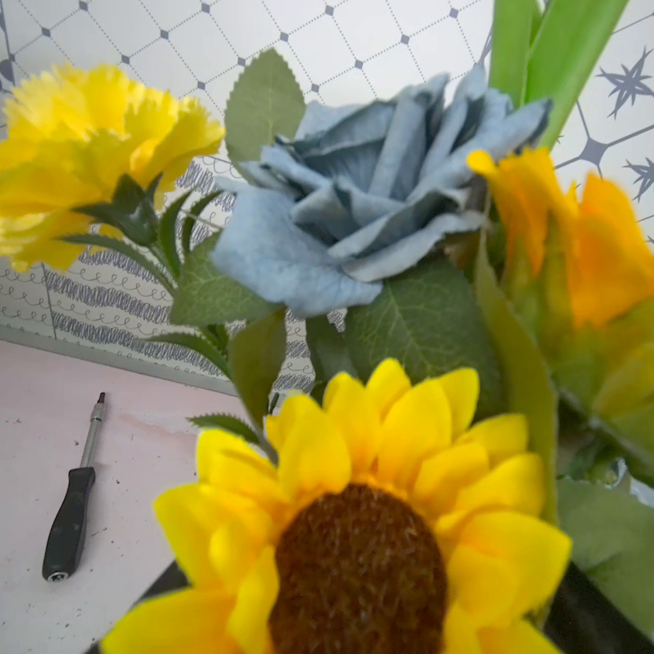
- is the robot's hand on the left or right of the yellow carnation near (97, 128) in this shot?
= right
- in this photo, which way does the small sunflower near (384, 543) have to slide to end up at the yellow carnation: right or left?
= left
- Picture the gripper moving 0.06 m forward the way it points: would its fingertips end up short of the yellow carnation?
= no
